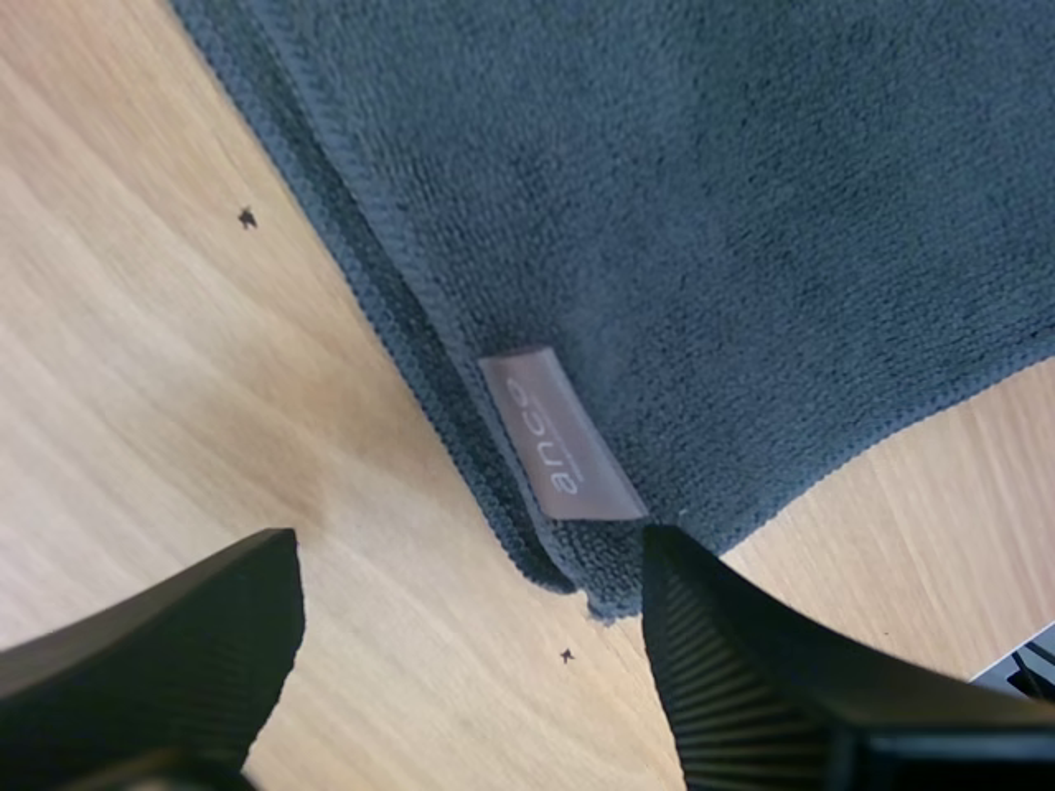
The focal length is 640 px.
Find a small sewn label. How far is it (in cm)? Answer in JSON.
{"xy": [561, 435], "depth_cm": 12.9}
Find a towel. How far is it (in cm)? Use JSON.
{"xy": [742, 198], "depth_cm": 13.2}
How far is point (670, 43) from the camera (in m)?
0.122
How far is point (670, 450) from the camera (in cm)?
14.0
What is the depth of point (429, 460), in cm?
13.5
